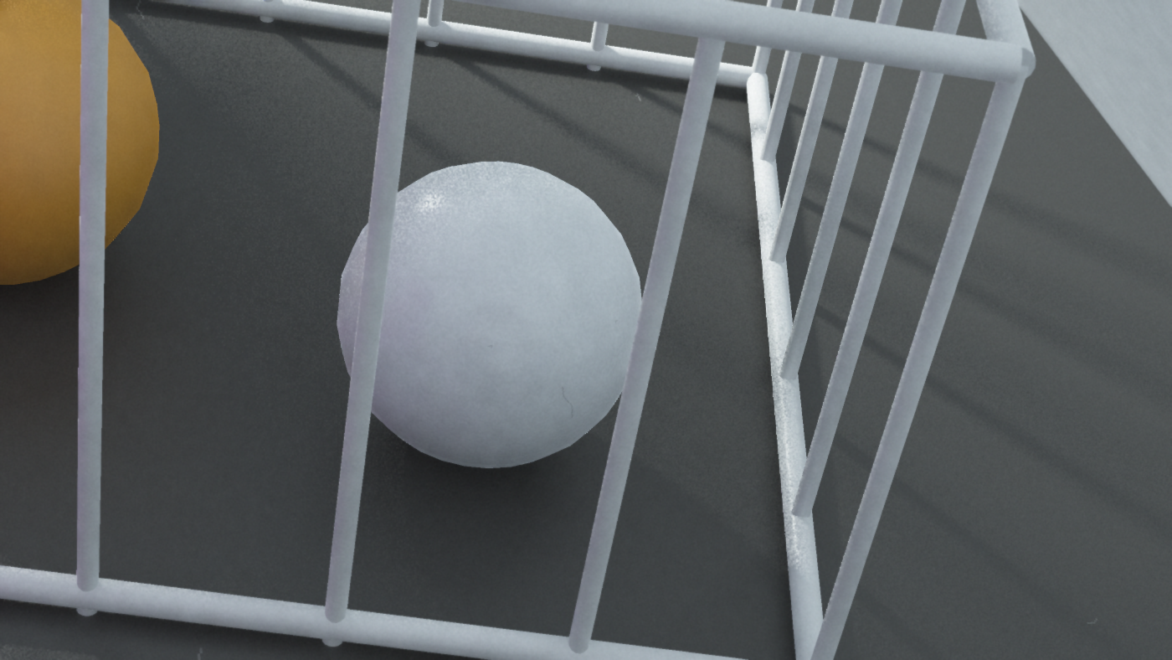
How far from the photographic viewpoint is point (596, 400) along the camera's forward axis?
40.8 cm

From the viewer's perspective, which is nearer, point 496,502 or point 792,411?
point 496,502

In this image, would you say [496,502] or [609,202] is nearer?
[496,502]

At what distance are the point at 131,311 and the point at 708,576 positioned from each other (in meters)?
0.144

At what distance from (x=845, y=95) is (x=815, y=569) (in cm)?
21.0

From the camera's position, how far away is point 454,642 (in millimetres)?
384

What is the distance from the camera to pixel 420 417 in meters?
0.403

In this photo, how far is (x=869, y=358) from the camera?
1.596 ft

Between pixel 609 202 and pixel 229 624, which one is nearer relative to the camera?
pixel 229 624

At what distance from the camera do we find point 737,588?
16.38 inches

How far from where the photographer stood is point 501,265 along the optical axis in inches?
15.48

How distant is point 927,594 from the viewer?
424 mm

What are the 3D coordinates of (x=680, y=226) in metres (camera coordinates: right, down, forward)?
(0.015, -0.017, 0.327)

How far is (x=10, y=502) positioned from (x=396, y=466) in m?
0.079

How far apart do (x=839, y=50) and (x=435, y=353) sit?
0.121m

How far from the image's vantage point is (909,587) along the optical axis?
0.424 meters

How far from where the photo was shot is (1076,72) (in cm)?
265.4

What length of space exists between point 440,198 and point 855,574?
0.110m

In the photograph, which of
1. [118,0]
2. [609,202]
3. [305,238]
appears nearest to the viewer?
[305,238]

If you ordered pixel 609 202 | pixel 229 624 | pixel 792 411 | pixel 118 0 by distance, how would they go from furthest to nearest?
pixel 118 0
pixel 609 202
pixel 792 411
pixel 229 624

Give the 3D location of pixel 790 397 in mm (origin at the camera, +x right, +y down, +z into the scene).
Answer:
(46, 15, 458)

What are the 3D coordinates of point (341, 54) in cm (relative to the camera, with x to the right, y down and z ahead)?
(-6.7, -7.6, 56.1)

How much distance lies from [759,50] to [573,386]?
199mm
